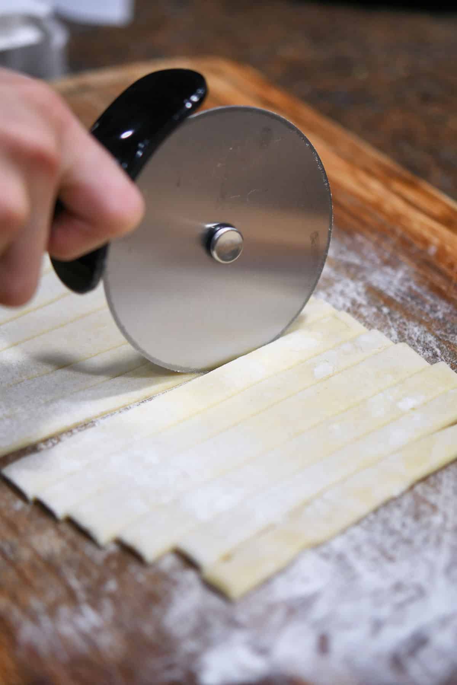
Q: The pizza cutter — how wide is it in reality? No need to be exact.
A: approx. 9 cm
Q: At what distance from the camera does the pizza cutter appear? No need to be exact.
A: approx. 39 cm
